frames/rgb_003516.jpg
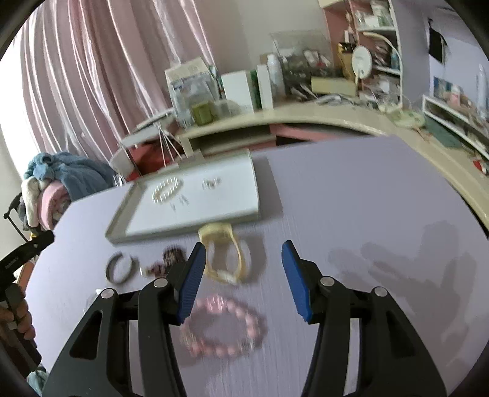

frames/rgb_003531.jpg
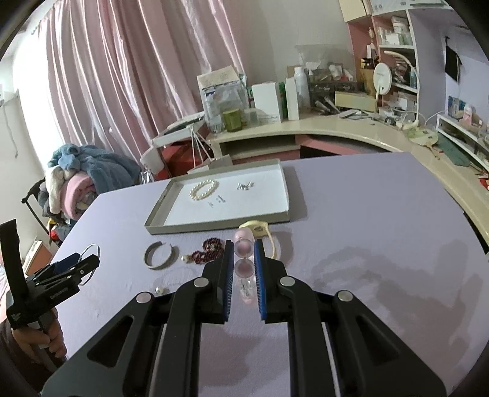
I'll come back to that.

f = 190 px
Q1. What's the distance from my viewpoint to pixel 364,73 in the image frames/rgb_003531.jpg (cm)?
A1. Along the camera's viewing axis, pixel 364,73 in the image frames/rgb_003531.jpg is 69.8 cm out.

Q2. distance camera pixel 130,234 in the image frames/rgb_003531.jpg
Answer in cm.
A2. The camera sees pixel 130,234 in the image frames/rgb_003531.jpg at a depth of 39.5 cm.

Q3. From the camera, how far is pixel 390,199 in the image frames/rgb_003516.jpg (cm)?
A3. Relative to the camera, pixel 390,199 in the image frames/rgb_003516.jpg sits at a depth of 24.2 cm.

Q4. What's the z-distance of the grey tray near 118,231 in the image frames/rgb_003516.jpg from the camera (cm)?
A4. Looking through the camera, the grey tray near 118,231 in the image frames/rgb_003516.jpg is about 32.2 cm away.

